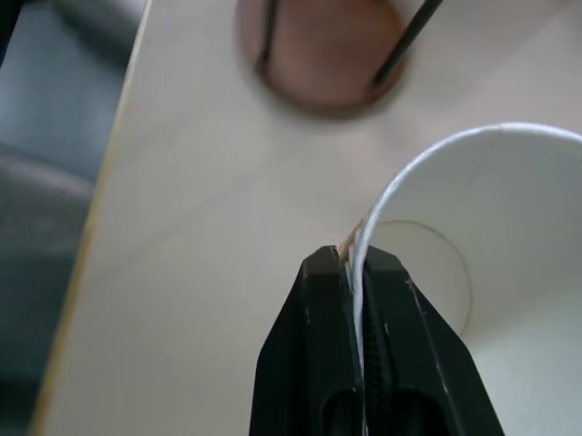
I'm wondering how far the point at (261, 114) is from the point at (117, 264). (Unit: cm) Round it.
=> 11 centimetres.
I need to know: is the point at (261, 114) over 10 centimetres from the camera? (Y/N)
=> Y.
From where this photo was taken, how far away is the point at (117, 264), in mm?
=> 218 millimetres.
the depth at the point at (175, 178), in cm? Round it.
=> 23 centimetres.
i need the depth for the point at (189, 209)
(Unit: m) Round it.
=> 0.23 metres.
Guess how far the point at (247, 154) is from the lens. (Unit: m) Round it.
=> 0.23 metres.
